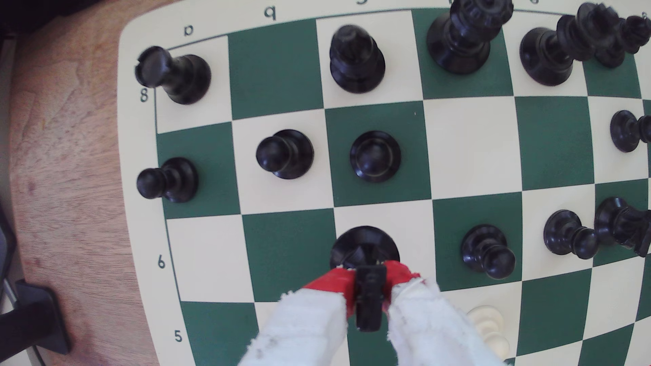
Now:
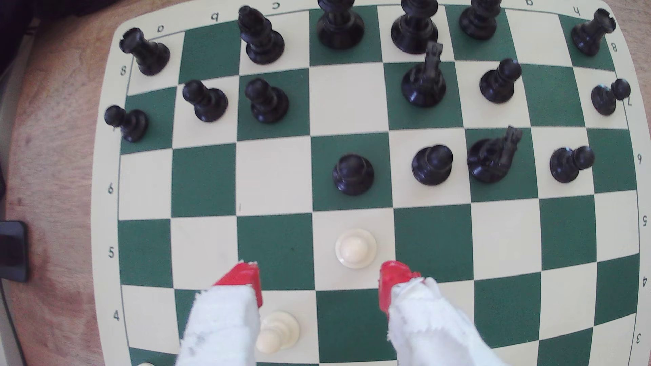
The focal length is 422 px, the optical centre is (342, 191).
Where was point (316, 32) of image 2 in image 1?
[426, 46]
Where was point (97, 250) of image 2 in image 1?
[156, 330]
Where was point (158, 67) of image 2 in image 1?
[197, 92]
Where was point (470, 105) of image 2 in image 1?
[601, 154]
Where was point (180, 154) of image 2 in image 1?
[254, 222]
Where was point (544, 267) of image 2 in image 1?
[639, 316]
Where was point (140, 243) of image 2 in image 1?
[218, 329]
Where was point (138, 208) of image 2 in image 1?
[205, 286]
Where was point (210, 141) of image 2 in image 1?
[296, 206]
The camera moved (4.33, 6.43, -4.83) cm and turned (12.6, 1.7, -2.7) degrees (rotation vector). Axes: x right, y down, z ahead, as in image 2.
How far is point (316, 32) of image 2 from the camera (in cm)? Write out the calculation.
In image 1: (426, 46)
Lens distortion: too large to triangulate
Estimated depth ≈ 20.6 cm
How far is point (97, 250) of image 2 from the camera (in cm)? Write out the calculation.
In image 1: (156, 330)
Lens distortion: too large to triangulate
Estimated depth ≈ 20.0 cm
